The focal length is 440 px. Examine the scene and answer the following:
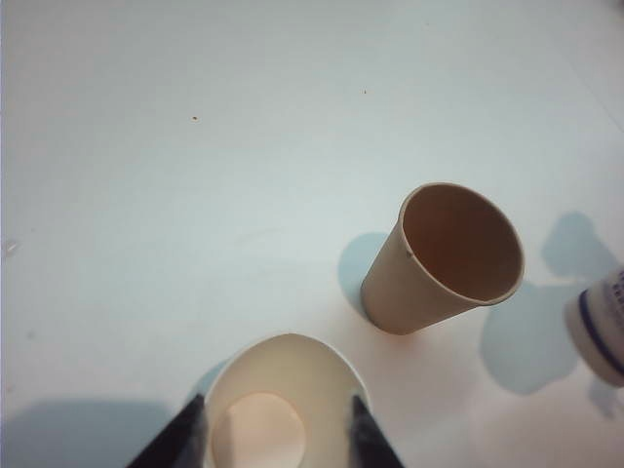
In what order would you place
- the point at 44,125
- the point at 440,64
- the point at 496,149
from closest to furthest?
1. the point at 44,125
2. the point at 496,149
3. the point at 440,64

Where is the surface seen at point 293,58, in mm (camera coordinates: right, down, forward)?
(-25, -168, 422)

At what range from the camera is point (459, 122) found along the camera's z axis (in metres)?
0.441

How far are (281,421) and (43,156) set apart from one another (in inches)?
9.36

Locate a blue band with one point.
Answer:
[592, 328]

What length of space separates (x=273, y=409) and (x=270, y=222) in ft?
0.426

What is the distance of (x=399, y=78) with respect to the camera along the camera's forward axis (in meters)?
0.450

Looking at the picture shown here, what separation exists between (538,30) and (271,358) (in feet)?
1.871

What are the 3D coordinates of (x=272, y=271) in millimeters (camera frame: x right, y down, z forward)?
(-33, 25, 308)

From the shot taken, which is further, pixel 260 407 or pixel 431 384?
pixel 431 384

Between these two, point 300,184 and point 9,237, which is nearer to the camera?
point 9,237

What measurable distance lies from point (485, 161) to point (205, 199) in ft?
0.867

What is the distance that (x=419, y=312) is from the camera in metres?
0.257

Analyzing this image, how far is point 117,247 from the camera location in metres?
0.287

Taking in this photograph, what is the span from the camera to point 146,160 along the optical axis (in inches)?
12.79

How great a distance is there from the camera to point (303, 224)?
1.094ft

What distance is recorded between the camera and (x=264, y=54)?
41.4 cm

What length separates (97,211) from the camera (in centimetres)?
29.6
